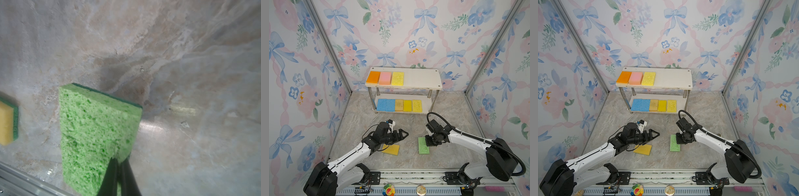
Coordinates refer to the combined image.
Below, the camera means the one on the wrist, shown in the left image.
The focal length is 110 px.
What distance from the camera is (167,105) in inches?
5.07

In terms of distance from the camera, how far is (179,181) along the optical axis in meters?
0.149

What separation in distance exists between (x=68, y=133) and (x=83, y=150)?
0.065 feet

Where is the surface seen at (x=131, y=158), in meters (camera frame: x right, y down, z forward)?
(0.000, 0.078, 0.154)

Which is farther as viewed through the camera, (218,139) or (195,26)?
(218,139)

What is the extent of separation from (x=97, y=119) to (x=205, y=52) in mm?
114

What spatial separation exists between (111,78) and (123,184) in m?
0.099

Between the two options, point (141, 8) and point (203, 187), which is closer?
point (141, 8)

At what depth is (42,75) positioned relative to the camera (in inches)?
5.80

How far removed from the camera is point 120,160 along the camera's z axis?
0.278 feet

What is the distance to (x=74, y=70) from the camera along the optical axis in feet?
0.451

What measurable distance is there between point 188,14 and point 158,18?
0.085 feet

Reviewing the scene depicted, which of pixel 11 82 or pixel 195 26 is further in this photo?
pixel 11 82

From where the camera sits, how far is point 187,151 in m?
0.138

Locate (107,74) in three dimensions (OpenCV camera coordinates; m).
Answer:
(-0.029, -0.027, 0.131)

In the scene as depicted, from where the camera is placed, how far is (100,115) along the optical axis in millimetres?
80

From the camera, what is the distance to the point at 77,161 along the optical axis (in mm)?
102
